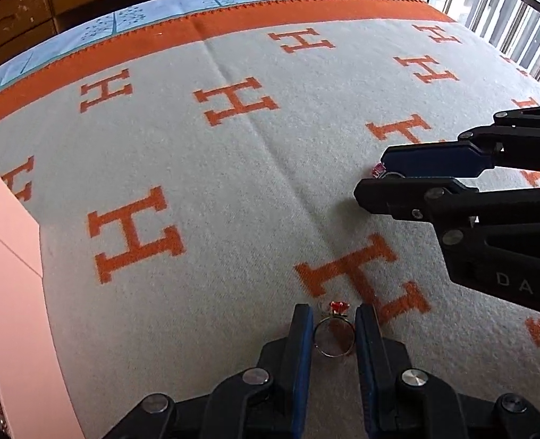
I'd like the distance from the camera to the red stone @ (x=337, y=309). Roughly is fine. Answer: 13 cm
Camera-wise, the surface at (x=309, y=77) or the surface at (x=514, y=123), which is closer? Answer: the surface at (x=514, y=123)
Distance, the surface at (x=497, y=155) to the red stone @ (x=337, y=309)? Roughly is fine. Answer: 10 cm
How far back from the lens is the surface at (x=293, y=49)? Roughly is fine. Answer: 25 cm
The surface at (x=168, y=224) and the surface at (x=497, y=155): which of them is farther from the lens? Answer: the surface at (x=168, y=224)
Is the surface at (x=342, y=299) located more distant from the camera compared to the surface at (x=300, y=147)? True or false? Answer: false
